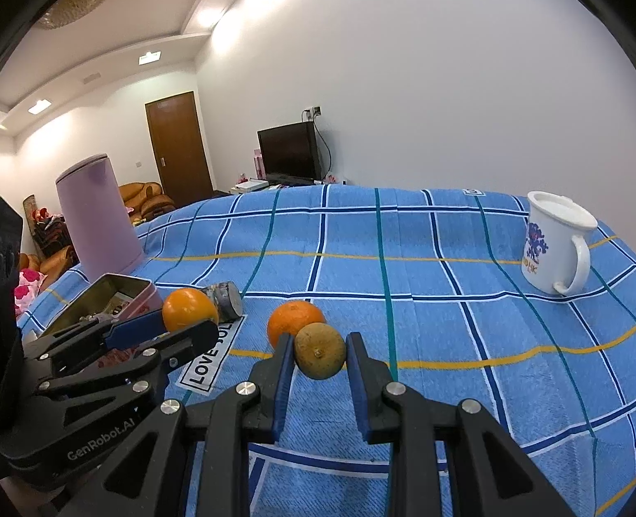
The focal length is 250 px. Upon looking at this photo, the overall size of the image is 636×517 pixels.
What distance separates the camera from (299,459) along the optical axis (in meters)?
0.114

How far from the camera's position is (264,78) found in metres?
1.924

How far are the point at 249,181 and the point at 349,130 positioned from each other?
124.5cm

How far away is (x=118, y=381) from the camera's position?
2.81 inches

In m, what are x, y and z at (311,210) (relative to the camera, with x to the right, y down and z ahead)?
(-0.009, -0.071, 0.368)

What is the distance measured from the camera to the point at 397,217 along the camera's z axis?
330mm

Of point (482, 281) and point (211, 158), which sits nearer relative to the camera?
point (482, 281)

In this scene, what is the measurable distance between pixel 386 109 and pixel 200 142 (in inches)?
146.71

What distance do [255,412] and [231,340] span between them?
0.159 meters

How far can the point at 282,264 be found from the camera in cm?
31.4

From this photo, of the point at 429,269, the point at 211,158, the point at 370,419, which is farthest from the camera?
the point at 211,158

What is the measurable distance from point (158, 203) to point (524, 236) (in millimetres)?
3699

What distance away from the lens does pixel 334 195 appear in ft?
1.207

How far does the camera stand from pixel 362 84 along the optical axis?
4.180 feet

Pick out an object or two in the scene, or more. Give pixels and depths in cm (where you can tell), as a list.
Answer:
- mug (556, 243)
- dull yellow-brown citrus (320, 351): 10.6 cm
- tall container (94, 222)

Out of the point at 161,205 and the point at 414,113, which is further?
the point at 161,205

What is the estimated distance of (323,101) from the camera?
1574 mm

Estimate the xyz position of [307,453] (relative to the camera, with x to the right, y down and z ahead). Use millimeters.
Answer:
(-7, 115, 118)
